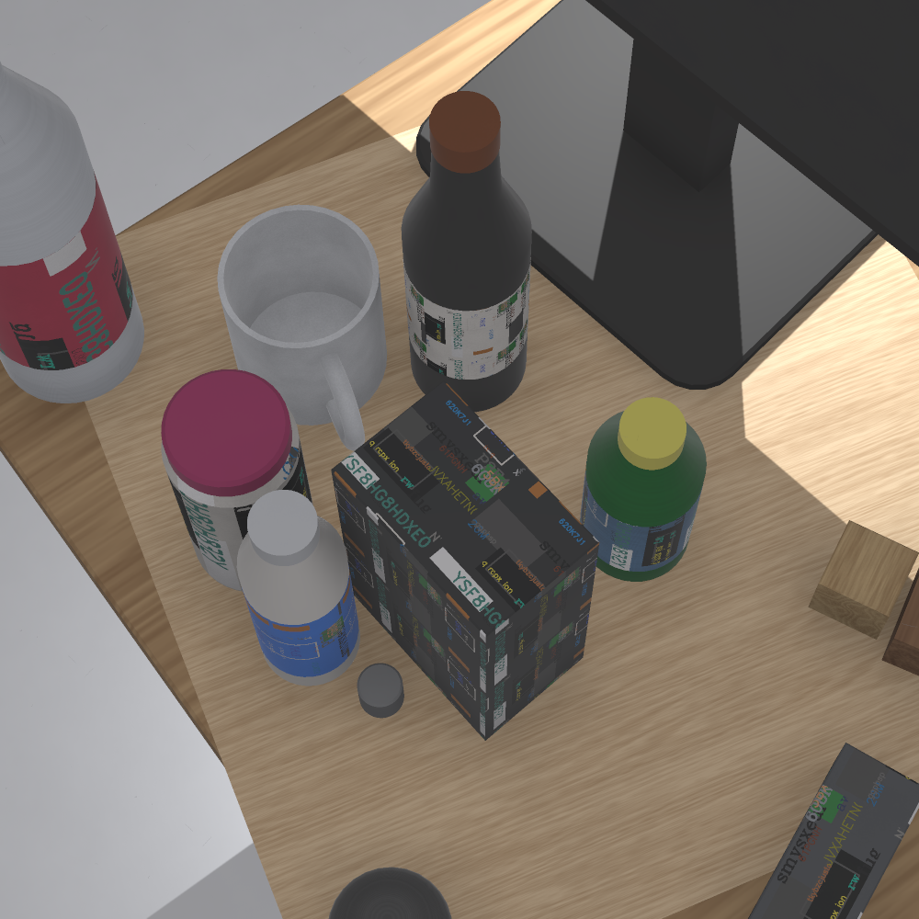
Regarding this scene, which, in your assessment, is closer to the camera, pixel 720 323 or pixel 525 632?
pixel 525 632

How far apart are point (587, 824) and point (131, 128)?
1263 millimetres

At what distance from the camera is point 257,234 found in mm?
1038

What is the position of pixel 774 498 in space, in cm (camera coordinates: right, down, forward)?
(15.9, 2.0, 106.7)

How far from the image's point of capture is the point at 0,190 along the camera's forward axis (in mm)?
908

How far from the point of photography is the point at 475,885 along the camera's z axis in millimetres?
992

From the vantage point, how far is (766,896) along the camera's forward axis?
95.0 centimetres

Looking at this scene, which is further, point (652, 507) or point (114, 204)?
point (114, 204)

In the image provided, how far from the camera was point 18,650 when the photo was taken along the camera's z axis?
74.30 inches

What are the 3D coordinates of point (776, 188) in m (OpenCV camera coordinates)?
(0.168, -0.144, 1.124)

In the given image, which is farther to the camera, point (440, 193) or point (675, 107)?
point (675, 107)

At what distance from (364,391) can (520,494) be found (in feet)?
0.662

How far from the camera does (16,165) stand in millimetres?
903

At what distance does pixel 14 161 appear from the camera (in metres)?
0.901

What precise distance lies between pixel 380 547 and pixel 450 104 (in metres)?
0.193

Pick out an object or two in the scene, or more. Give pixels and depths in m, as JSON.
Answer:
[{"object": "mug", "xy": [307, 300], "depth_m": 1.108}, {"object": "cylinder", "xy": [380, 690], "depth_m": 1.008}]

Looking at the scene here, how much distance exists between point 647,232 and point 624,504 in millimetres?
205

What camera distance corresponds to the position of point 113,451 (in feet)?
3.545
